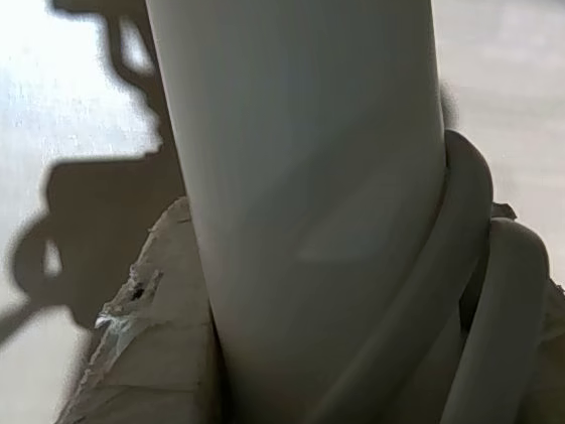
(1) Quick one: depth of the spot at (552, 139)? No need to be exact. Say it as you would aloud.
Solution: two hundred four millimetres
(2) What's the range from the camera to the spot at (36, 182)? No need to be exact. Say it as you would aloud.
Solution: one hundred eighty millimetres
(3) What's the straight distance from the spot at (552, 139) over to the spot at (514, 6)? No need to be exact. Say it as you would aloud.
Solution: forty-four millimetres
(4) Please tell me the depth of the spot at (23, 331) as seen from the camera. No need to be exact. Say it as you would aloud.
Solution: one hundred ninety-four millimetres
(5) Please report the distance between the lens and the spot at (102, 112). No need to be exact. Say it as you would aloud.
Solution: one hundred seventy-eight millimetres
(6) From where this photo was taken, how far away is the spot at (514, 6)? No need to be exact. Say it as you would aloud.
Solution: one hundred eighty-six millimetres
(7) How far off is the spot at (502, 10) from whoever took this picture? No need to be exact. Say it as you would aloud.
Solution: one hundred eighty-six millimetres
